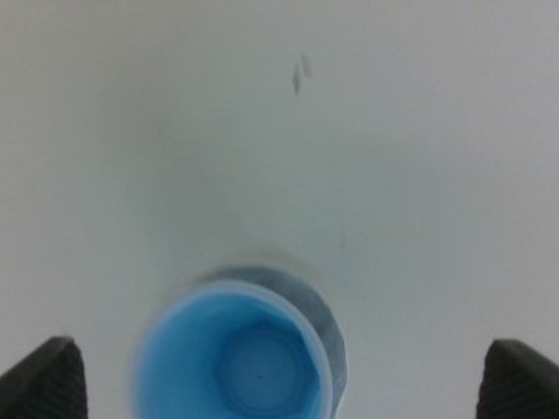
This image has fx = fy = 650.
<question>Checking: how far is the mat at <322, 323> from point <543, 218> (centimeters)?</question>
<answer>10.6</answer>
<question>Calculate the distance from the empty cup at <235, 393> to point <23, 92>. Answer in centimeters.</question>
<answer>19.0</answer>
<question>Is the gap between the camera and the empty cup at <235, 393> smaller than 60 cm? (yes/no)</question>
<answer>Yes.</answer>
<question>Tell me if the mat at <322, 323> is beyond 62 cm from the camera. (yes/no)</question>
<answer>No.</answer>
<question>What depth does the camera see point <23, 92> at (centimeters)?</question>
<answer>33.6</answer>
